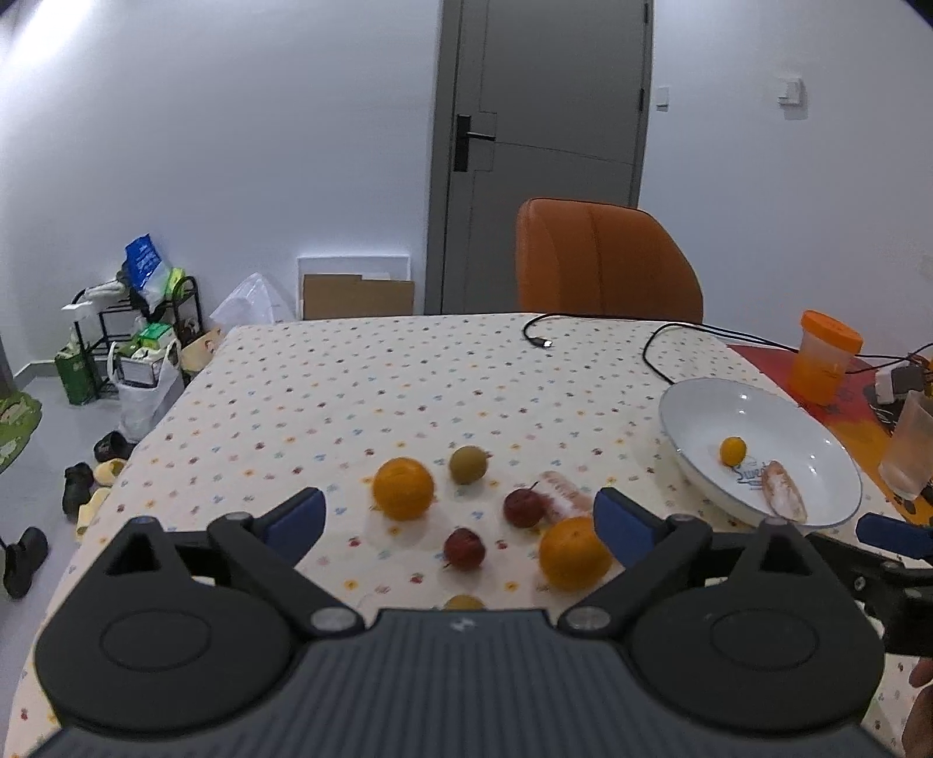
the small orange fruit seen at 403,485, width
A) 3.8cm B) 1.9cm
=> A) 3.8cm
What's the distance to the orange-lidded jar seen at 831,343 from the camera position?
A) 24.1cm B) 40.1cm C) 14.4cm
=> B) 40.1cm
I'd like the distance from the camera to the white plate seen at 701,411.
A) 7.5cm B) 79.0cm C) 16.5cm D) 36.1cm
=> D) 36.1cm
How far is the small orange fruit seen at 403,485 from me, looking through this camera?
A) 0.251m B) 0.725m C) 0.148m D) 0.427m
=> A) 0.251m
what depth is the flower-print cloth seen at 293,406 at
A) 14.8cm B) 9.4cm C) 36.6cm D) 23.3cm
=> C) 36.6cm
